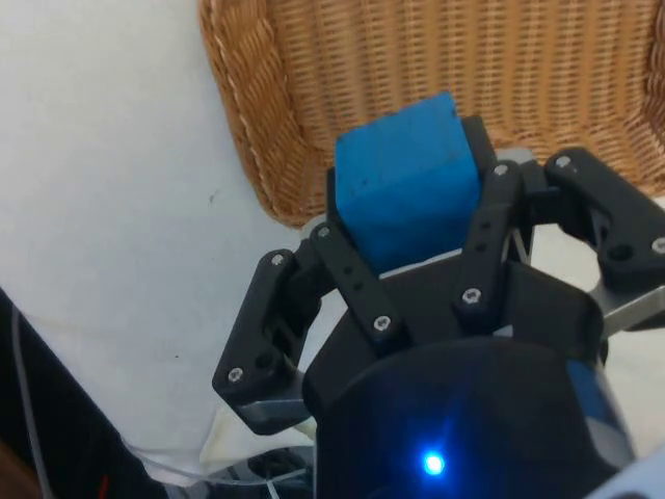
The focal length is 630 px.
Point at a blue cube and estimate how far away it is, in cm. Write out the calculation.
Pixel: (407, 184)
Edge pixels: (337, 210), (473, 162)
Apparent size = √((473 − 337)² + (210 − 162)²) = 144 px
True size ≈ 4.1 cm
Distance from the camera = focal length × true size ÷ apparent size = 630 × 4.1 ÷ 144 = 17.9 cm
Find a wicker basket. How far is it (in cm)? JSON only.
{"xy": [557, 73], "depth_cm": 42.1}
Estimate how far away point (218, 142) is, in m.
0.48
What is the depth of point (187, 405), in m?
0.71
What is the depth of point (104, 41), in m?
0.43
